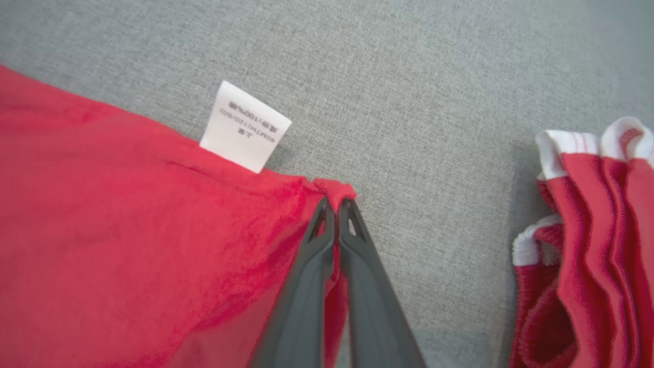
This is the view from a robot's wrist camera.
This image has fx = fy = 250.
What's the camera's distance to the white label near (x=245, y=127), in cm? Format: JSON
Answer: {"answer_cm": 9.2}
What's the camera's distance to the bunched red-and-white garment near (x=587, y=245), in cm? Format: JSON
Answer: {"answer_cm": 9.8}
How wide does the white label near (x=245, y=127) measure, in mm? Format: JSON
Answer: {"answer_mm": 26}
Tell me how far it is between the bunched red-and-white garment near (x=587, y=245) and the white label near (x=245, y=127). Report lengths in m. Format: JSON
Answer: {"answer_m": 0.143}
